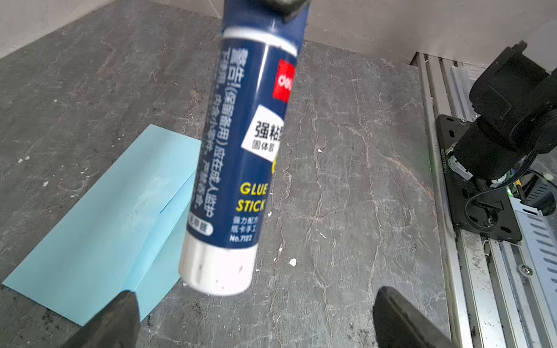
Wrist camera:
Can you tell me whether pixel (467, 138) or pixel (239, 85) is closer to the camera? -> pixel (239, 85)
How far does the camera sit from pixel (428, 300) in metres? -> 0.285
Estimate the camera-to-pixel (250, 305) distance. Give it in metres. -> 0.257
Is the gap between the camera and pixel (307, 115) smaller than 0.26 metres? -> No
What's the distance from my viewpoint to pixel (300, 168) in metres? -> 0.362
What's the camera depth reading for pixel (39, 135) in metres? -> 0.332
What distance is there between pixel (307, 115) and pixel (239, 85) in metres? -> 0.364
